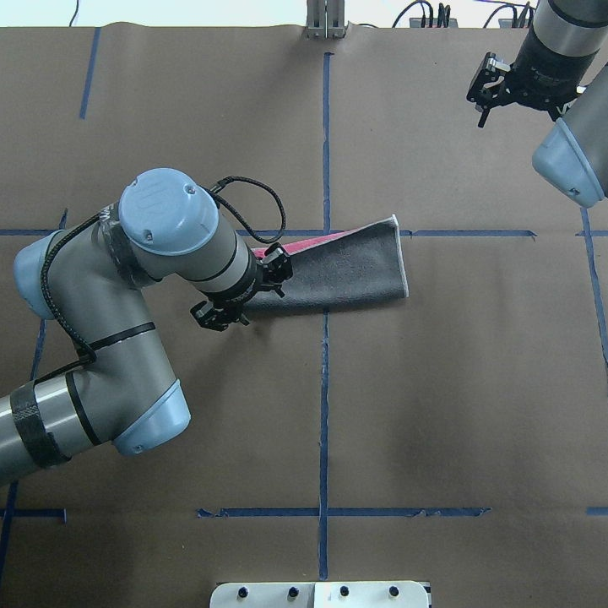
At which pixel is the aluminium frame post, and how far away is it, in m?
(325, 19), 0.992 m
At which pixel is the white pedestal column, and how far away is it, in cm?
(317, 594), 68.6 cm
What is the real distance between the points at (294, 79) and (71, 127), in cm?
37.3
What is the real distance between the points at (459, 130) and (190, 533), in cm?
72.6
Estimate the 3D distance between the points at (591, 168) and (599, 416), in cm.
41.8
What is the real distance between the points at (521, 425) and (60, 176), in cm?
78.7
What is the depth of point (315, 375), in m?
0.820
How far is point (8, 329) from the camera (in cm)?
83.8
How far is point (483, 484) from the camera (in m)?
0.769
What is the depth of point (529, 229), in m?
0.900
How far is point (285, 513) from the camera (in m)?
0.757
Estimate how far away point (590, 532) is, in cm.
75.0
